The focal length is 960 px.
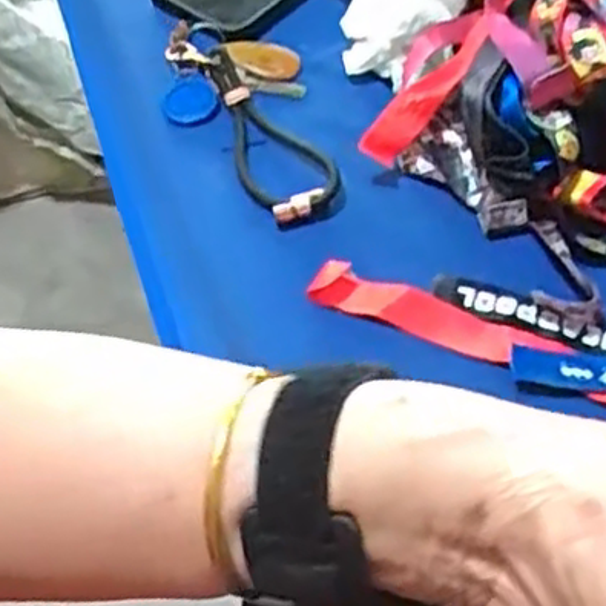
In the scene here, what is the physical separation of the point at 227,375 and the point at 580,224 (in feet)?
0.828

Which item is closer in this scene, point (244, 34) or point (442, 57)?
point (442, 57)

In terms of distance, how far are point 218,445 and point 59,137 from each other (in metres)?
1.218

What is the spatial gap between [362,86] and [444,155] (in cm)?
7.5

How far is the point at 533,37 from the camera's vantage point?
0.472m

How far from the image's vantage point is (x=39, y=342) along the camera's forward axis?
0.306 metres

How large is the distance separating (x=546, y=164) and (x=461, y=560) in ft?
0.911

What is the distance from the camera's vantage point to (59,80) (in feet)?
4.502

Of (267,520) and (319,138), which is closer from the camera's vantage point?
(267,520)

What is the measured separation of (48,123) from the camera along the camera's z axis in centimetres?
137.7

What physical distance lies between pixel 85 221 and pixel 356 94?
3.335 feet

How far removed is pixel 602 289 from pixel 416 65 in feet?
0.492

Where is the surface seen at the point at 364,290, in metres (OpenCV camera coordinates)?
(0.029, -0.006, 0.457)

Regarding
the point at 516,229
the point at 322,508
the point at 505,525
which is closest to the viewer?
the point at 505,525

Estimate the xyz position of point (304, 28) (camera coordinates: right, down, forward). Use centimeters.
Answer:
(0.0, -16.2, 58.1)

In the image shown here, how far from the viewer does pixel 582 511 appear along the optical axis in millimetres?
206

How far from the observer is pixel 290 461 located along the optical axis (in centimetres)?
24.9

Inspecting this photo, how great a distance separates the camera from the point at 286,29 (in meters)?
0.584

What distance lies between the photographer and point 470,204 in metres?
0.482

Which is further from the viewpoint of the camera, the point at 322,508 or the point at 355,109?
the point at 355,109

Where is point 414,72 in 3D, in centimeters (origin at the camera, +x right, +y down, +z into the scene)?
(5.7, -11.7, 50.5)

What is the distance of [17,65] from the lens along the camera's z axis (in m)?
1.341

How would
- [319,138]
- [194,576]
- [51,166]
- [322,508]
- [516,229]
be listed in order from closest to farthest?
[322,508]
[194,576]
[516,229]
[319,138]
[51,166]
